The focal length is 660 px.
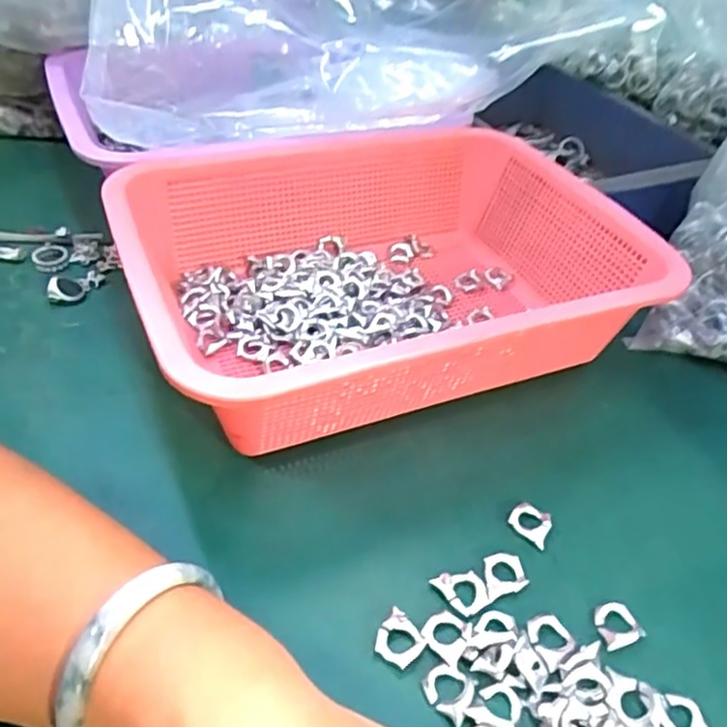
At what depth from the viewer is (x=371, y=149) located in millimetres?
472

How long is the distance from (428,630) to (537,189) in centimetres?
32.4

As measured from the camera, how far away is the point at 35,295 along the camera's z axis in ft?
1.410

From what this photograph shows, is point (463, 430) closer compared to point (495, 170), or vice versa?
point (463, 430)

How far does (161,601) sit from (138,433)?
0.532 feet

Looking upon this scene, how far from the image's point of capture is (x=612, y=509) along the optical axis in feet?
1.147

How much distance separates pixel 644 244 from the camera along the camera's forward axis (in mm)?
408

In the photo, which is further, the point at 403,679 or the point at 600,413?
the point at 600,413

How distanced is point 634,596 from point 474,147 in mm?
341

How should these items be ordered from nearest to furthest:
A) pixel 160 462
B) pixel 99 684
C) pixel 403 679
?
pixel 99 684 → pixel 403 679 → pixel 160 462

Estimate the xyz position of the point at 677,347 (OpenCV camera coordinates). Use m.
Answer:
(0.210, -0.011, 0.442)

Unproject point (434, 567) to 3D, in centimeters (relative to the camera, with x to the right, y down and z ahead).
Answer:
(3.4, 9.6, 31.1)

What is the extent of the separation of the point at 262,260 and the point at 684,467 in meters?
0.298

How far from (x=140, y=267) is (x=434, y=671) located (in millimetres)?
223

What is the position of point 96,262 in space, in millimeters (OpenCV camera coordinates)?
(-189, -71, 465)

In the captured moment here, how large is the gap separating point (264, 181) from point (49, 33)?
0.232 m

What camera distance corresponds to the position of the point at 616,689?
0.272 meters

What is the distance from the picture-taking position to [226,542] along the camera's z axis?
32.0cm

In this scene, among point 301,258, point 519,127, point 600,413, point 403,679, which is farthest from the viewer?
point 519,127

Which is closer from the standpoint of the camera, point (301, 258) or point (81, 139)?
point (81, 139)

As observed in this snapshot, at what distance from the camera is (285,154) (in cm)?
44.5

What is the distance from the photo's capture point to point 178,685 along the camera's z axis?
19.6 cm

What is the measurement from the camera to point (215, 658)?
20.5 centimetres
